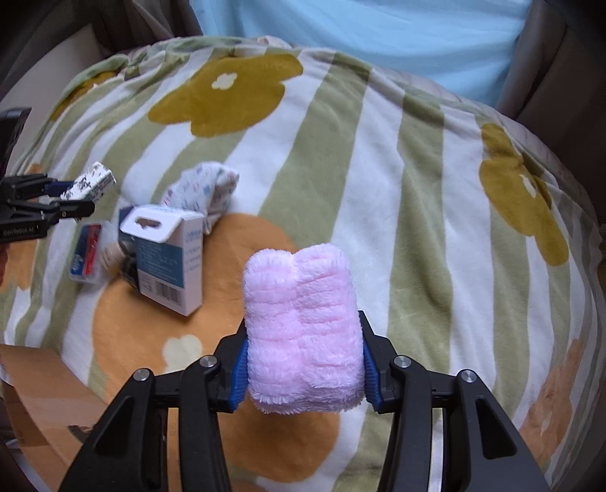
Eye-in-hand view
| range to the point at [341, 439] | 13.7 centimeters |
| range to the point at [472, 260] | 20.8 centimeters |
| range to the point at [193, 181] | 17.2 centimeters |
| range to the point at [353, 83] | 30.4 centimeters |
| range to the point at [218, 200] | 18.6 centimeters |
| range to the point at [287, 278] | 9.4 centimeters |
